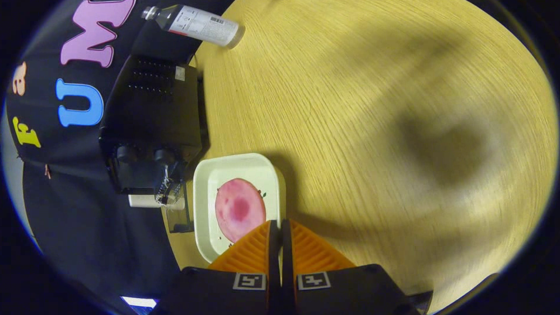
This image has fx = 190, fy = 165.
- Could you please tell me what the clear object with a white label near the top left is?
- A plastic bottle
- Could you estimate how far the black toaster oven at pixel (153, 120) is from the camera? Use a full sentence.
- The distance between the lens and the black toaster oven at pixel (153, 120) is 0.255 m.
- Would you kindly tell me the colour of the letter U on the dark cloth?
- Light blue
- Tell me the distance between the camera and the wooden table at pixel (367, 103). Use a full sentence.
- The camera depth at the wooden table at pixel (367, 103) is 0.133 m.
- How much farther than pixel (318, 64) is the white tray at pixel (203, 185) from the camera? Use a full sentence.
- The depth offset of the white tray at pixel (203, 185) relative to pixel (318, 64) is 0.059 m.
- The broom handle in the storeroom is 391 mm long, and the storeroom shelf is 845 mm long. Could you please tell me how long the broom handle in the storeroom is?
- The broom handle is 391 mm long.
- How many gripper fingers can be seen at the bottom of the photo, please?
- There are two gripper fingers.
